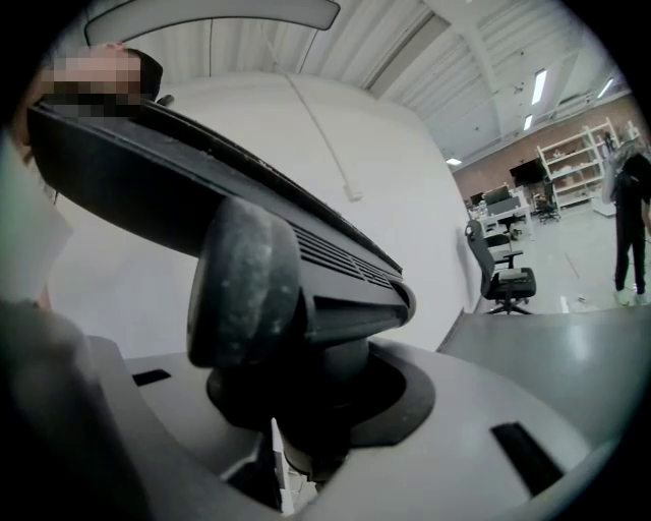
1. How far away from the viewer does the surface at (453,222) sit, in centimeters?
135.3 cm
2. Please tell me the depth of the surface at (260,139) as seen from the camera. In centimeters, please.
63.6 cm
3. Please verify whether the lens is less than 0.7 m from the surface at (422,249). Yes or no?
no
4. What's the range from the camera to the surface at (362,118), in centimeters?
100.3 cm
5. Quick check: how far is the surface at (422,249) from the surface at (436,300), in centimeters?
42.4 cm
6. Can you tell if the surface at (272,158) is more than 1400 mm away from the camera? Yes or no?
no
